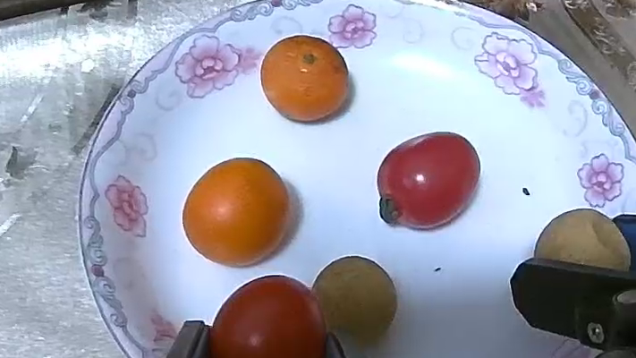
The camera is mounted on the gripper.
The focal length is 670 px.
If the image is given a quarter turn counterclockwise, would the small red tomato at pixel (431, 173) end up below or above the orange fruit at pixel (237, 205)? above
Which half of a non-mirrored copy of this photo contains the part of the white flowered plate at pixel (431, 63), right or left? right
If the picture were reflected across its vertical centre line, is the orange fruit at pixel (237, 205) then to the right or left of the small red tomato at pixel (431, 173)? right
